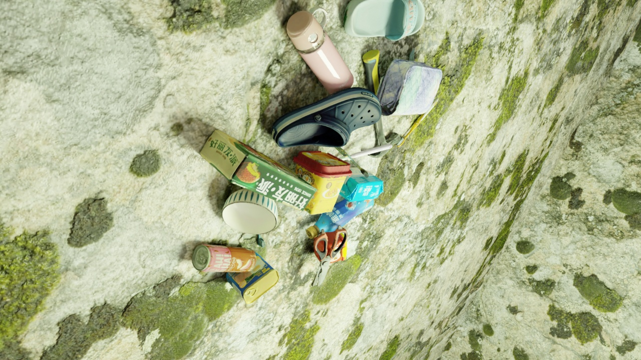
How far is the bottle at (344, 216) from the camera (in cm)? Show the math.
Opposite edges: (311, 238), (370, 199)
Actual size across the line of sight ≈ 19.4 cm
Apparent size = √((370 - 311)² + (238 - 199)²) = 71 px
Focal length ≈ 460 px
Depth = focal length · actual size / apparent size = 460 · 19.4 / 71 = 125.7 cm
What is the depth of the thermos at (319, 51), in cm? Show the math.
Opposite edges: (300, 11), (336, 92)
Actual size across the line of sight ≈ 17.7 cm
Apparent size = √((336 - 300)² + (92 - 11)²) = 89 px
Depth = focal length · actual size / apparent size = 460 · 17.7 / 89 = 91.5 cm
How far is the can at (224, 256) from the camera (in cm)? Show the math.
Opposite edges: (192, 257), (256, 260)
Actual size across the line of sight ≈ 14.4 cm
Apparent size = √((256 - 192)² + (260 - 257)²) = 64 px
Depth = focal length · actual size / apparent size = 460 · 14.4 / 64 = 103.5 cm
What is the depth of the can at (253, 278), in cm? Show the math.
Opposite edges: (236, 290), (269, 264)
Actual size across the line of sight ≈ 9.9 cm
Apparent size = √((269 - 236)² + (290 - 264)²) = 42 px
Depth = focal length · actual size / apparent size = 460 · 9.9 / 42 = 108.4 cm
